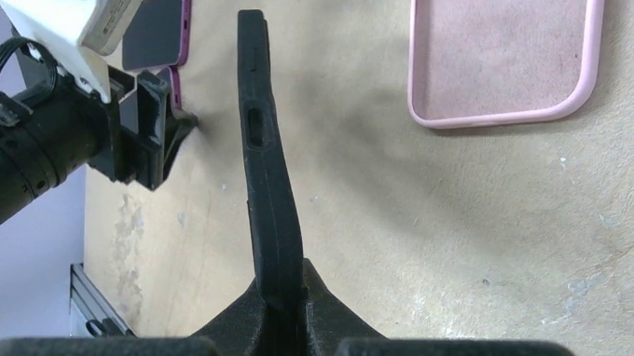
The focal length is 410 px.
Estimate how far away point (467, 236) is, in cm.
18.8
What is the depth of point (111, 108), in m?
0.25
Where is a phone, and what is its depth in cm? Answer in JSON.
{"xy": [157, 34], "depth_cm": 40.6}
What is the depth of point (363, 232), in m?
0.23
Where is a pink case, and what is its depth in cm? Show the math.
Location: (503, 69)
Opposite edges: (409, 61), (598, 61)
Size in the image = 598 - 409 = 189 px
True size ~ 7.7 cm
Depth = focal length * true size / size in the image = 410 * 7.7 / 189 = 16.7 cm
